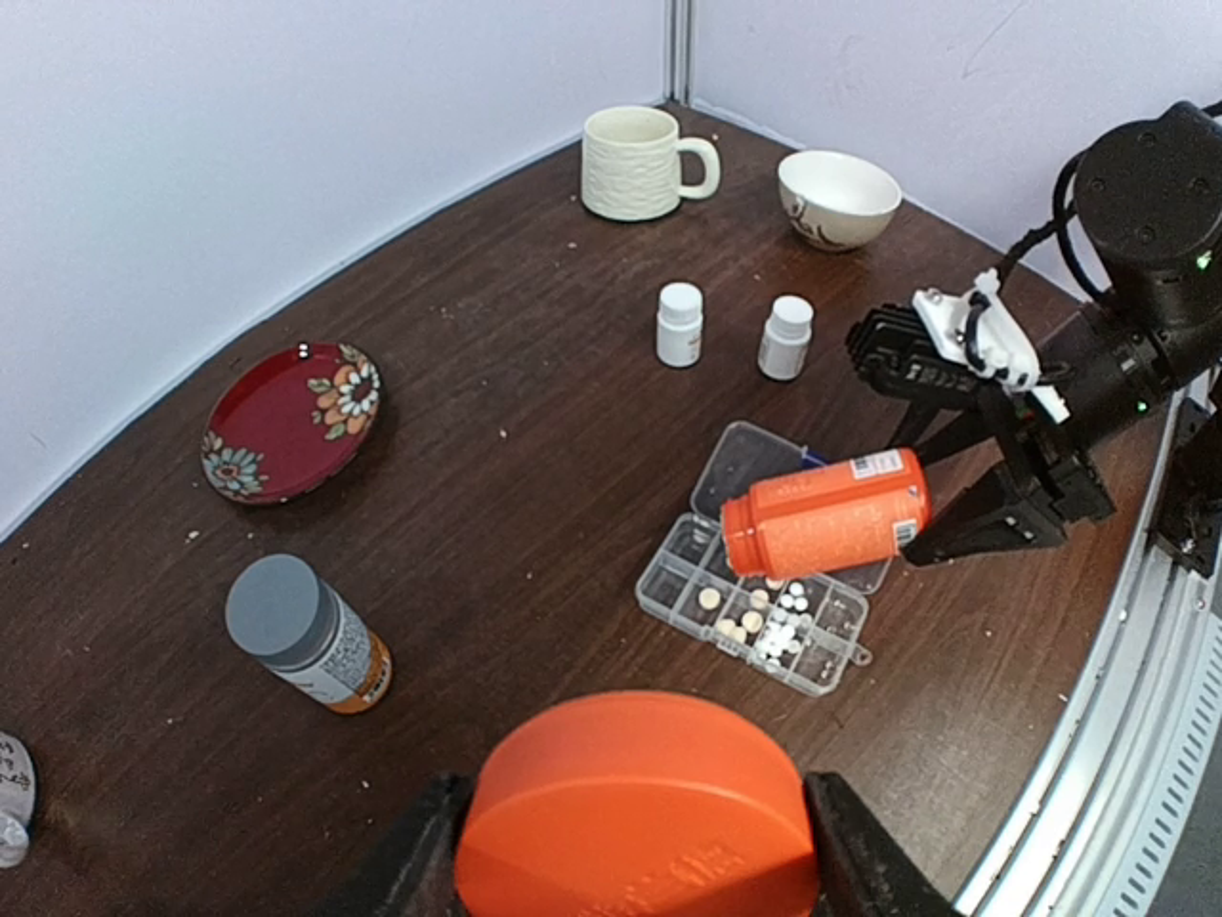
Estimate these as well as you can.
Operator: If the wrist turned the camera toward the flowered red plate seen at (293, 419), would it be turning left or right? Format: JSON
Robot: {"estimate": "left"}
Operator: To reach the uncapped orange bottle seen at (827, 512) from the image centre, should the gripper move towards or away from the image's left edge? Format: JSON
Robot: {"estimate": "away from"}
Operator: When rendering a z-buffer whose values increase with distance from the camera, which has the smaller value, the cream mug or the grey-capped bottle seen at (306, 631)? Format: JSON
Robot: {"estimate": "the grey-capped bottle"}
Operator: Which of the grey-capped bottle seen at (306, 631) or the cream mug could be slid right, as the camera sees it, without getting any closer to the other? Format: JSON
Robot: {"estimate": "the cream mug"}
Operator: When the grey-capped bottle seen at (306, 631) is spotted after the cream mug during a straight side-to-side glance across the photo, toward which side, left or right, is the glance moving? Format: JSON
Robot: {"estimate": "left"}
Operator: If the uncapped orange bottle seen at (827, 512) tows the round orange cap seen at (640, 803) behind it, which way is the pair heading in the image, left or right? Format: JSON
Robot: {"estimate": "right"}
